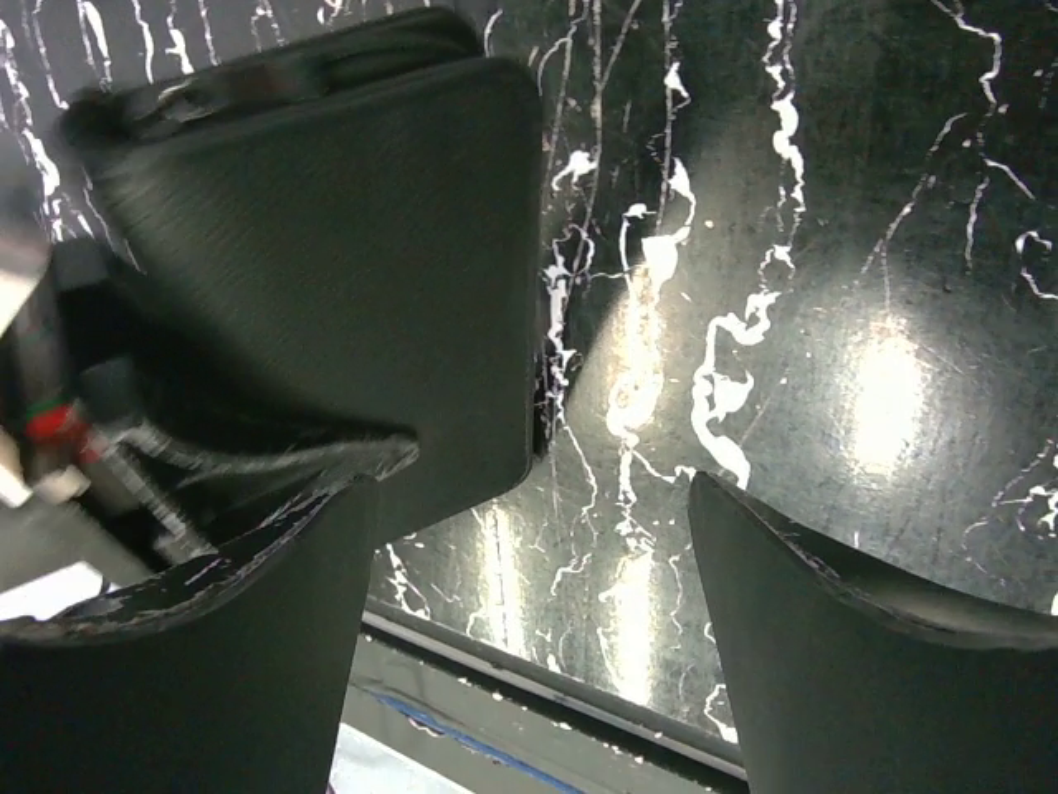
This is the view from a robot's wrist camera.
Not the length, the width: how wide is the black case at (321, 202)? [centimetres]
~10.5cm
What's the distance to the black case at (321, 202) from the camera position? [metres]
~0.156m
